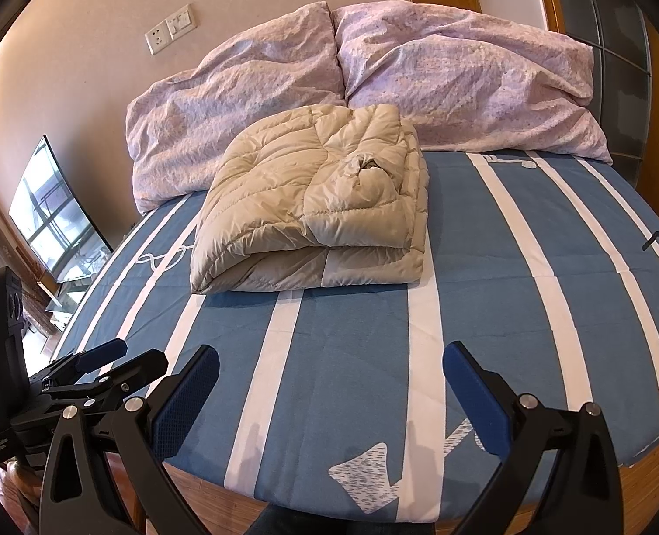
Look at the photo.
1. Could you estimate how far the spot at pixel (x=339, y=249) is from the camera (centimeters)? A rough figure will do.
~25 cm
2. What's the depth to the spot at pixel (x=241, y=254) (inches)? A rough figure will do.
~10 in
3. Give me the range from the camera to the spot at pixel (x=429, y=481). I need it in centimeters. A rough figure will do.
~13 cm
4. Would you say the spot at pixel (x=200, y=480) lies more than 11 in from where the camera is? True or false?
false
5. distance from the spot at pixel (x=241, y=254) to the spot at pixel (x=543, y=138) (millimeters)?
~544 mm
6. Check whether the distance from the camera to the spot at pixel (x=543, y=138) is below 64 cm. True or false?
true
